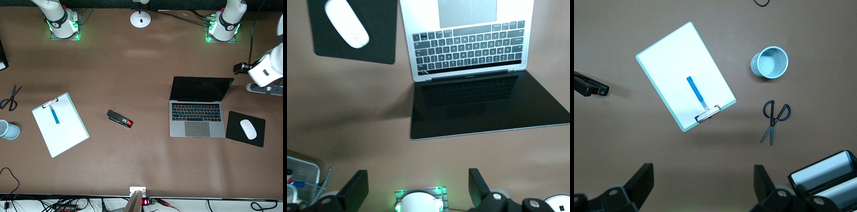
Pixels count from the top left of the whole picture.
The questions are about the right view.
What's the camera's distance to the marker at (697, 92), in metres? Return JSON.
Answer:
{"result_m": 0.578}
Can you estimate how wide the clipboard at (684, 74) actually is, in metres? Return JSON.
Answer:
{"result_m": 0.221}
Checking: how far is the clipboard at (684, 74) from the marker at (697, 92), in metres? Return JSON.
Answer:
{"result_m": 0.076}
